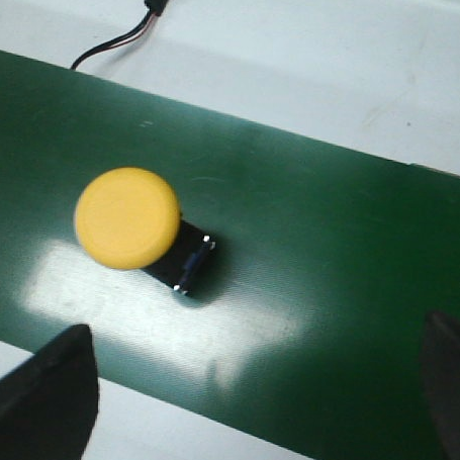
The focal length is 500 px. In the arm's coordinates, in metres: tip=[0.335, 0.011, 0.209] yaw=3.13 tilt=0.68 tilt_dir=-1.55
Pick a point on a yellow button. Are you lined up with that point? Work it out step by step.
Yellow button: at (127, 212)
Spot straight below the gripper: (274, 371)
Offset right in the picture ≈ -0.047 m
Offset up in the picture ≈ 0.051 m
Picture right, in the arm's axes = (cos(yaw), sin(yaw)) = (cos(3.13), sin(3.13)) = (-1.000, 0.012)
Picture up, in the arm's axes = (-sin(yaw), cos(yaw)) = (-0.012, -1.000)
Move = offset right × picture right + offset up × picture up = -0.047 × (-1.000, 0.012) + 0.051 × (-0.012, -1.000) = (0.046, -0.052) m
Target = tip + move = (0.335, 0.011) + (0.046, -0.052) = (0.381, -0.041) m
Length of the move = √(0.046² + (-0.052)²) = 0.069 m
Lined up (within 0.02 m)? 0.069 ≥ 0.02, so no
